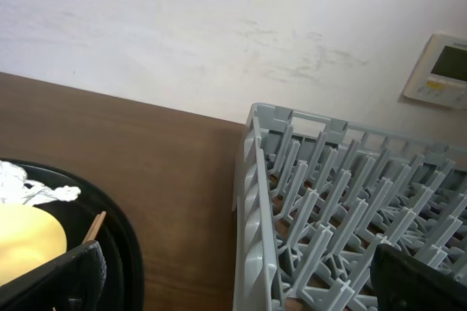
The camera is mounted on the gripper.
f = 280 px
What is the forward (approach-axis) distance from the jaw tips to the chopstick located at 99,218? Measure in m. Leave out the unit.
0.169
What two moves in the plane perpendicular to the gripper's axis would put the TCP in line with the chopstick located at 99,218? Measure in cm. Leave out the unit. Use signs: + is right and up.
[-14.7, -11.5]
